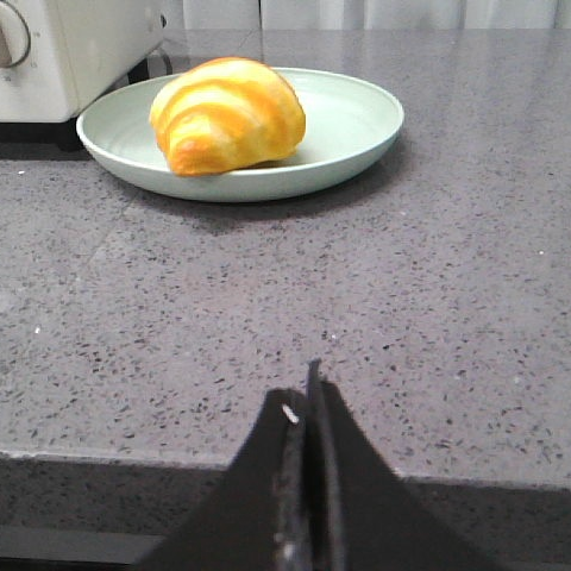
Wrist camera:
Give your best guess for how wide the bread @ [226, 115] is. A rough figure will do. Just about 77 millimeters.
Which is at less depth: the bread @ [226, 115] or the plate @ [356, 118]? the bread
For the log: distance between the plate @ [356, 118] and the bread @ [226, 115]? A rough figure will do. Estimated: 145 millimeters.
